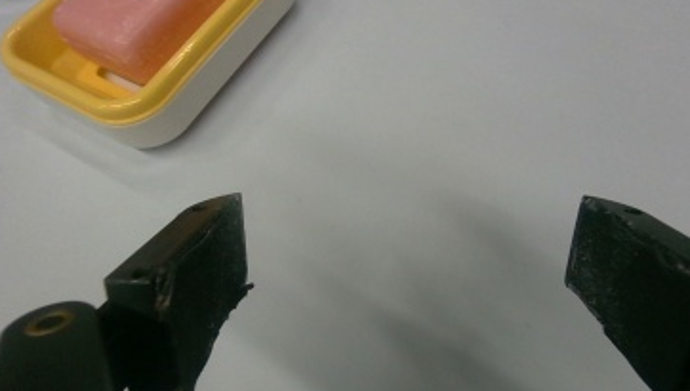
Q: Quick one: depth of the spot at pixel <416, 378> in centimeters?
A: 15.1
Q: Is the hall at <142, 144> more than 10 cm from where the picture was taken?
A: Not visible.
